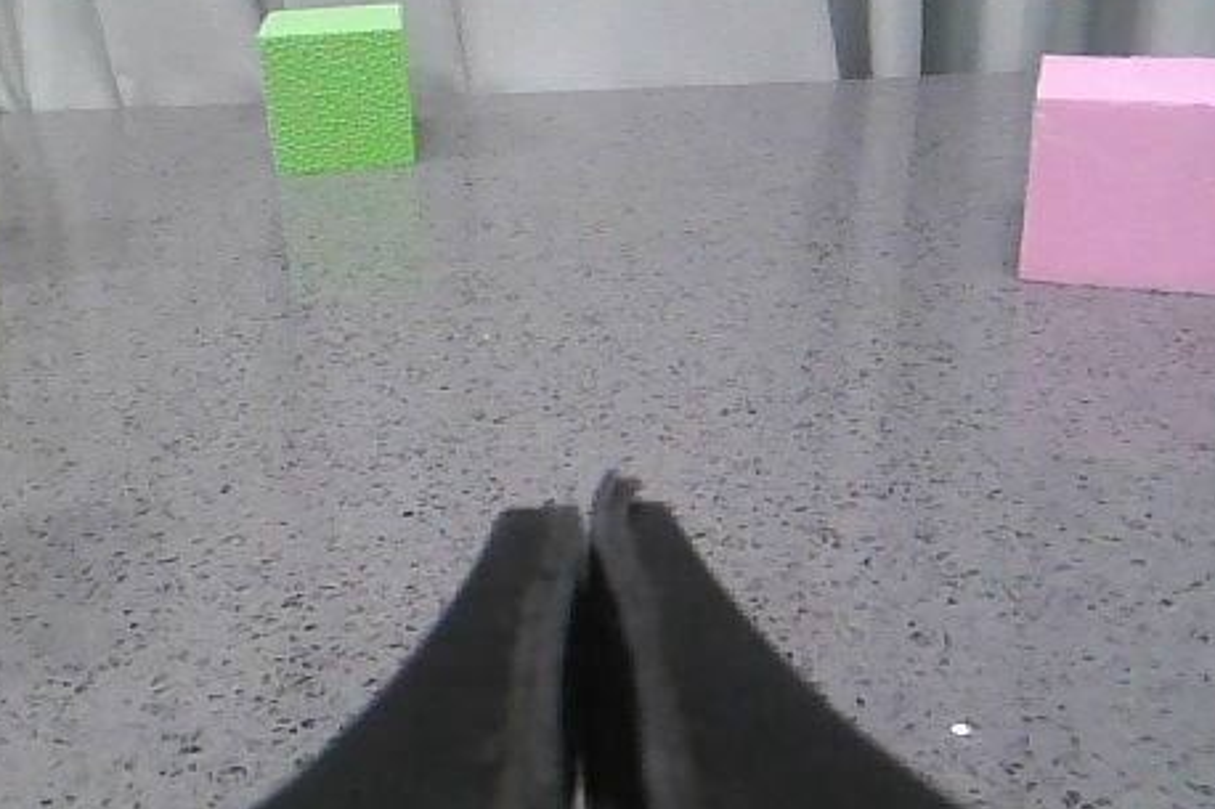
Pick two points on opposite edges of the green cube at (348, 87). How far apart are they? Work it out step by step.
Physical size ≈ 5.9 cm
Opposite edges: (266, 95), (406, 82)
Apparent size = √((406 - 266)² + (95 - 82)²) = 141 px
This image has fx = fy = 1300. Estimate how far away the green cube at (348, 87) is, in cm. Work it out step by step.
Depth = focal length · physical size / apparent size = 1300 · 5.9 / 141 = 54.4 cm
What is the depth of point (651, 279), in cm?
43.2
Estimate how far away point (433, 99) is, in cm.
68.4
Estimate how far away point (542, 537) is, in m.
0.106
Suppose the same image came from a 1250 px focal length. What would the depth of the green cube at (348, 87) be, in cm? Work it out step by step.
Depth = focal length · physical size / apparent size = 1250 · 5.9 / 141 = 52.3 cm
